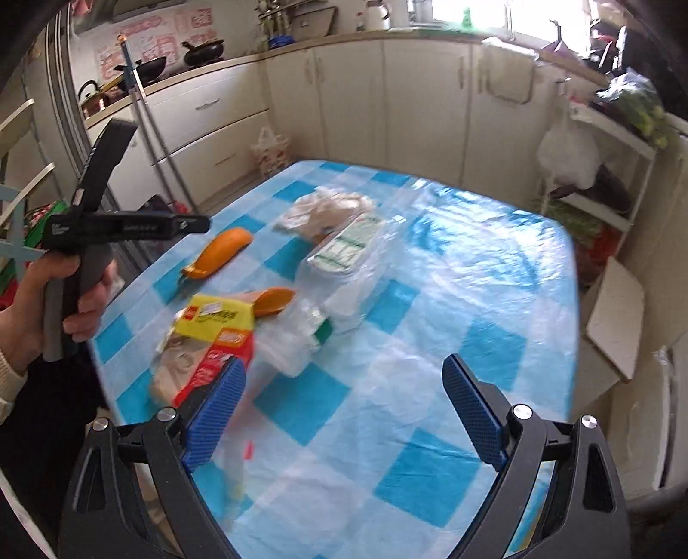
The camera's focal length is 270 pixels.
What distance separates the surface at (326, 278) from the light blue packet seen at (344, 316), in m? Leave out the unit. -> Not in this picture.
Distance between the bottle seen at (348, 275) and the surface at (324, 82) please
In m, please. Leave out the unit. -> 1.266
Checking: how far is the yellow packet from my camera right now, in m? Leave out the unit. -> 0.199
